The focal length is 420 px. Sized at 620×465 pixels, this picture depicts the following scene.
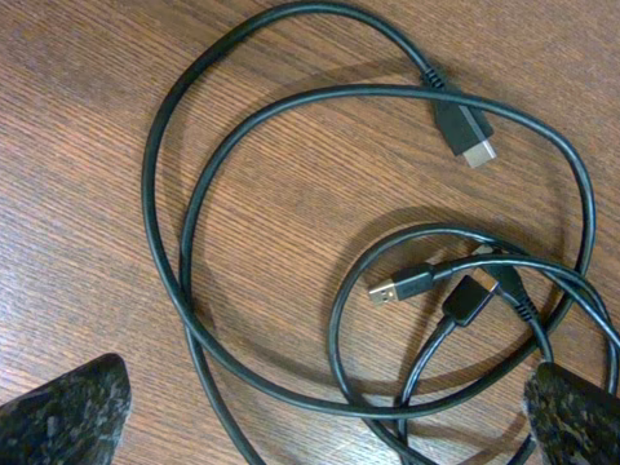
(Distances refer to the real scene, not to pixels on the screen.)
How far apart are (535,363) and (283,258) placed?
0.144 meters

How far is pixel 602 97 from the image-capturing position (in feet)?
0.709

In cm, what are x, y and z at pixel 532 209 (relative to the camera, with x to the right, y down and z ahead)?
(11.7, -1.2, 21.2)

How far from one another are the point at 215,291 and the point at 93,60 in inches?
4.54

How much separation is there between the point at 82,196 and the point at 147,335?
0.222 ft

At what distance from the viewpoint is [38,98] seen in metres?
0.188

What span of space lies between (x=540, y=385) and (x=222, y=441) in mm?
156

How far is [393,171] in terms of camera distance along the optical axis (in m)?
0.204

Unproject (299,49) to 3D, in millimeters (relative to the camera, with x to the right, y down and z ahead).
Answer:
(-5, -87, 199)

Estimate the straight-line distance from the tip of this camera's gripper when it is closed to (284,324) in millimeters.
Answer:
107

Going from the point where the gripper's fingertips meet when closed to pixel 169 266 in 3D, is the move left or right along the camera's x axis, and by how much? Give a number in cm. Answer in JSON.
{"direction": "left", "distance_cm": 6.7}

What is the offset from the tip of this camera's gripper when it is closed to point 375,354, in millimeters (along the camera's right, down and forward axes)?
(27, 26, 110)

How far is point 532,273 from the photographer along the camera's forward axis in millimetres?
213

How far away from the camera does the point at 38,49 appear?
188 millimetres

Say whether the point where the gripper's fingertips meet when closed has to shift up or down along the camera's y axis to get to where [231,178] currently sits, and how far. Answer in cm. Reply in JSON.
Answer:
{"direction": "up", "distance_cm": 5.9}

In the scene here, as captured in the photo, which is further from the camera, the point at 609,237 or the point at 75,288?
the point at 609,237

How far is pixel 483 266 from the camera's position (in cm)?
20.2

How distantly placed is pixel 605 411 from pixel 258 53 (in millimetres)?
188

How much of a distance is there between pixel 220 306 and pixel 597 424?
0.514 ft

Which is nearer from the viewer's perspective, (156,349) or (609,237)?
(156,349)

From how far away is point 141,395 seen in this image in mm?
194

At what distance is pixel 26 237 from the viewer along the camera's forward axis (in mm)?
188

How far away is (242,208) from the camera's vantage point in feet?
0.647

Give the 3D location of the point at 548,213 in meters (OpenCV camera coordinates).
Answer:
(0.126, -0.010, 0.213)

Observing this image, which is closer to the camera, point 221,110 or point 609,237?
point 221,110
